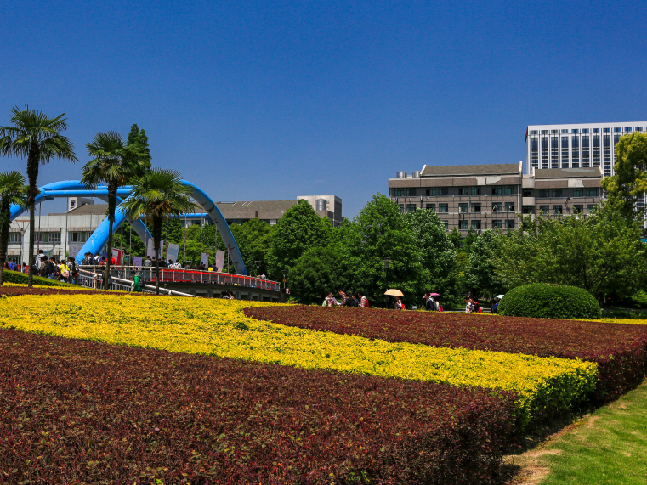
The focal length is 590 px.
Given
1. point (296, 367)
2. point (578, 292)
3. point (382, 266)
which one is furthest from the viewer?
point (382, 266)

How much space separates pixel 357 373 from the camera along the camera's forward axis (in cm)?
773

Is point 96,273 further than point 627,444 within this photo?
Yes

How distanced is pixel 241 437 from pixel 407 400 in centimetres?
208

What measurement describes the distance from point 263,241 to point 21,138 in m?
56.4

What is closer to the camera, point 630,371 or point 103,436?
point 103,436

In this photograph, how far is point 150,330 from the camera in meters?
11.5

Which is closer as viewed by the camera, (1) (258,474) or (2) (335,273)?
(1) (258,474)

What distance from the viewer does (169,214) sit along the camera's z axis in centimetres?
2675

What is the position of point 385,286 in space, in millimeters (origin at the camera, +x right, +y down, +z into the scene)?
(5061, 3628, 48764)

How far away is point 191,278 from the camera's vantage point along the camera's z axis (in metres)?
41.8

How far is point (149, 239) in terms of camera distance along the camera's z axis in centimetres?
4713

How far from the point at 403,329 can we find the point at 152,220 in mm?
16401

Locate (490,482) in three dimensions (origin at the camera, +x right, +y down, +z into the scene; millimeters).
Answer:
(1715, 2485, 6219)

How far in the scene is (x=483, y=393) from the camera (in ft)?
21.5

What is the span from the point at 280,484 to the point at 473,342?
369 inches

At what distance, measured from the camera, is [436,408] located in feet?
18.6

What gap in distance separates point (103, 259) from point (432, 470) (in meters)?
41.5

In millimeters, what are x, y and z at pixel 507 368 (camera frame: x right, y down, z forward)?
(2696, 1852, 8842)

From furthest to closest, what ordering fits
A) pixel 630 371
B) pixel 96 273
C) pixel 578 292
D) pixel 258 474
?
pixel 96 273, pixel 578 292, pixel 630 371, pixel 258 474

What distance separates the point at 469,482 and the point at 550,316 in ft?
54.2

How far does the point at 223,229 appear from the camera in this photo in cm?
6180

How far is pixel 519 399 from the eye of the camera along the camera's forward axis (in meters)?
6.99
